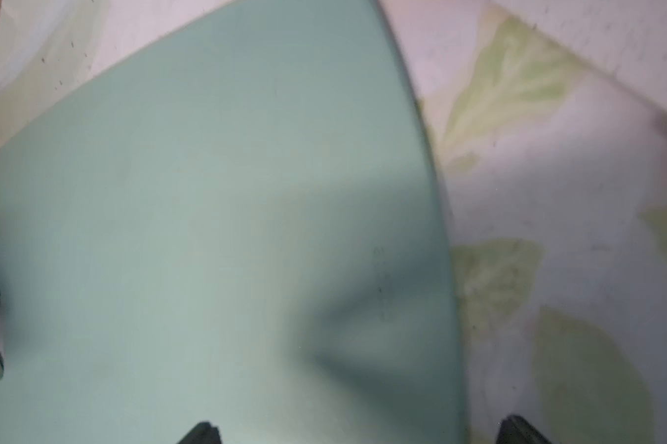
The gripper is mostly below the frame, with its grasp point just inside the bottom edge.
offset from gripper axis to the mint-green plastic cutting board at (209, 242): Left: 65 mm, up: 22 mm.
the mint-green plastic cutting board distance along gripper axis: 65 mm.
